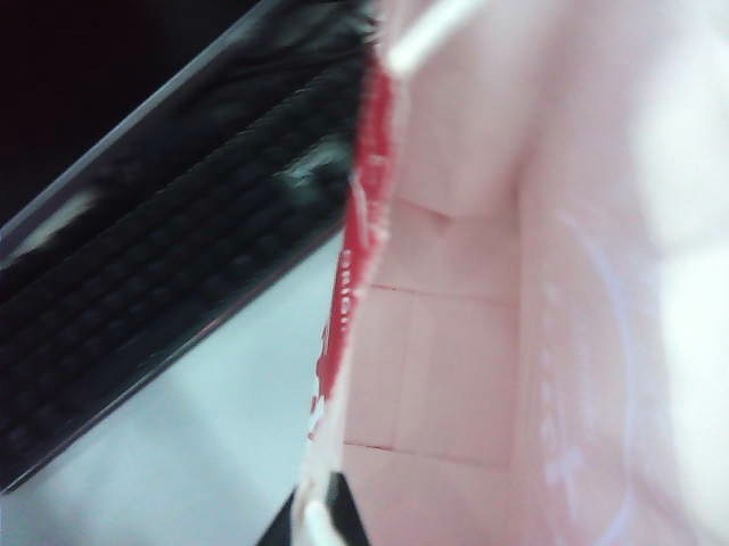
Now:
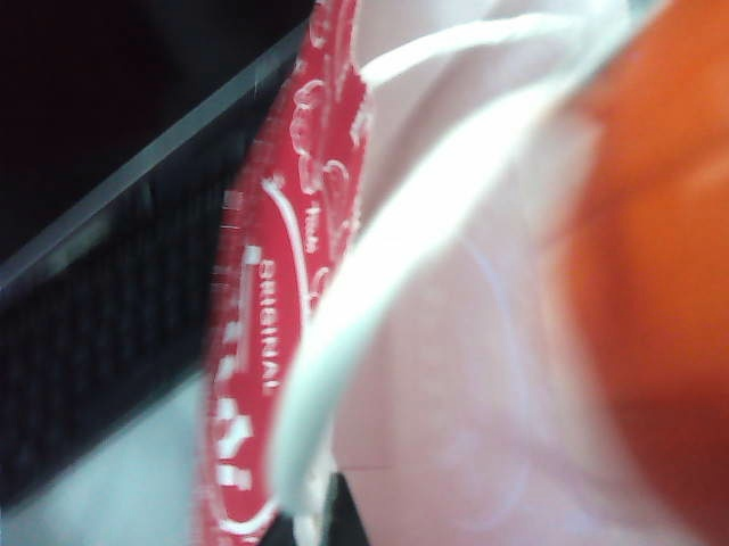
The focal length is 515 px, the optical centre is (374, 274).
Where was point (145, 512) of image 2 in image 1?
[145, 488]
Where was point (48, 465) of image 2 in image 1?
[43, 446]
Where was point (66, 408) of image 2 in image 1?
[58, 388]
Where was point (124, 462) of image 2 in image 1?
[122, 439]
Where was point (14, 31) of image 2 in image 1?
out of view
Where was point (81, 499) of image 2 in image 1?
[80, 478]
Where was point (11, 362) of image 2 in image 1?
out of view
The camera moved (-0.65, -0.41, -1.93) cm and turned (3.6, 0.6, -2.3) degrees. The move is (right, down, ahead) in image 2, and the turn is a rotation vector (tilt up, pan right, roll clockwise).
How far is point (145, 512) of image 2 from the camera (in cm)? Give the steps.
Match in image 1: (145, 488)
Lens distortion: small
Corrected for the turn = (145, 488) rotated by (-3.6, -0.6, 2.3) degrees = (123, 518)
Disparity in x = 123 - 145 = -22 px
Pixels from centre = 123 - 374 = -251 px
Depth = (focal length · move right - pixels from centre · move ahead) / disparity = (515 · (-0.65) - (-251) · (-1.93)) / (-22) = (-334.75 - 484.43) / (-22) = -819.18 / (-22) = 37.2 cm
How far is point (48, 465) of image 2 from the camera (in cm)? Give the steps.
Match in image 1: (43, 446)
Lens distortion: small
Corrected for the turn = (43, 446) rotated by (-3.6, -0.6, 2.3) degrees = (20, 470)
Disparity in x = 20 - 48 = -28 px
Pixels from centre = 20 - 374 = -354 px
Depth = (focal length · move right - pixels from centre · move ahead) / disparity = (515 · (-0.65) - (-354) · (-1.93)) / (-28) = (-334.75 - 683.22) / (-28) = -1017.97 / (-28) = 36.4 cm
